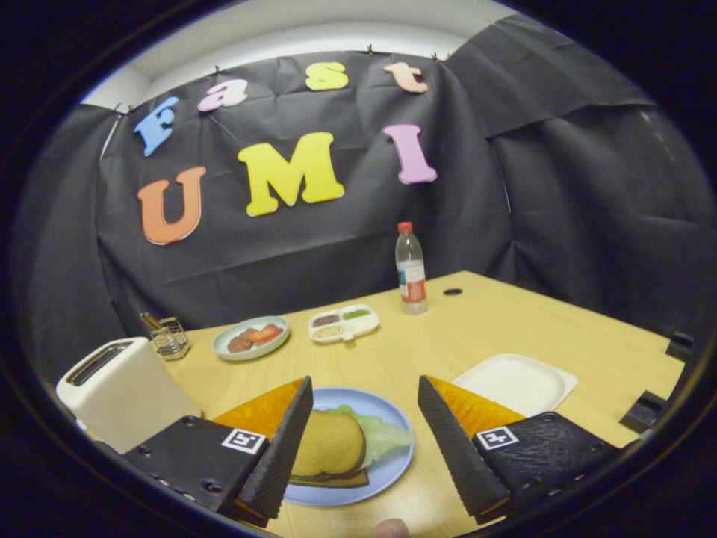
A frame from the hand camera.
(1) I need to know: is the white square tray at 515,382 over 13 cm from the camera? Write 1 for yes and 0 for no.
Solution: 1
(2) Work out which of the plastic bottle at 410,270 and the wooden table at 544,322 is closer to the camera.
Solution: the wooden table
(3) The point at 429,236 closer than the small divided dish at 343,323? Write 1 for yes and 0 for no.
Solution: 0
